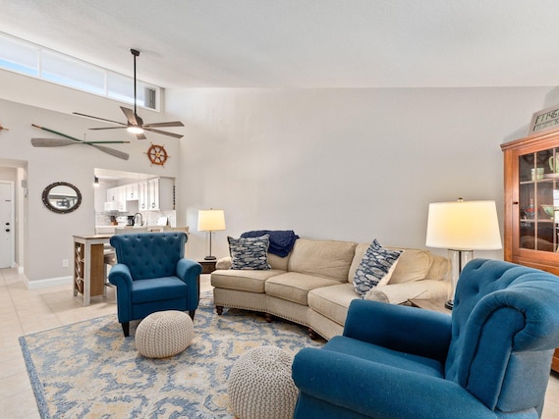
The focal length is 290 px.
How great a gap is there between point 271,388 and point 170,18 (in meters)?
2.80

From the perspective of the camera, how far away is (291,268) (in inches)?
138

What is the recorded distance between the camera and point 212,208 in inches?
204

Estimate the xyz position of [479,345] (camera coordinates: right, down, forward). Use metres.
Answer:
(0.59, 0.40, 0.88)

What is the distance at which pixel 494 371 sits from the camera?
2.74 feet

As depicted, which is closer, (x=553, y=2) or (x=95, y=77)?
(x=553, y=2)

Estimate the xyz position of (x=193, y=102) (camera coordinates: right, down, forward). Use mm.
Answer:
(-1713, -2110, 5548)

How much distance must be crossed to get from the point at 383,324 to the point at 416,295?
31.6 inches

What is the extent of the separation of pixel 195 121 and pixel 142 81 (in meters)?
1.45

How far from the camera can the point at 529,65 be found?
211cm

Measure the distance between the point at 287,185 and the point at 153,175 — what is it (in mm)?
3205

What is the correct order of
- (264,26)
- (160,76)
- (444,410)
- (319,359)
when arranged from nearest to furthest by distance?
(444,410) → (319,359) → (264,26) → (160,76)

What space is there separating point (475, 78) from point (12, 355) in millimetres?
4453

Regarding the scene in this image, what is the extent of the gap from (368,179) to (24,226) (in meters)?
5.44

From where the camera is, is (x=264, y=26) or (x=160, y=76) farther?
(x=160, y=76)

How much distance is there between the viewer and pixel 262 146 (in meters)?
4.38

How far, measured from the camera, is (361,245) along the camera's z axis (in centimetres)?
308

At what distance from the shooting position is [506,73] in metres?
2.28

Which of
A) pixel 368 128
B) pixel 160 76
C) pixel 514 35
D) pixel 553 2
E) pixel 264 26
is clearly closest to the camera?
pixel 553 2

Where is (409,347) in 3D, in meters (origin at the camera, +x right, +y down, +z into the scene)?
(0.67, 0.72, 1.53)

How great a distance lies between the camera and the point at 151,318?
7.35 ft

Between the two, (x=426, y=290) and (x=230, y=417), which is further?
(x=426, y=290)

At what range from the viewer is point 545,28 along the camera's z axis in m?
1.69
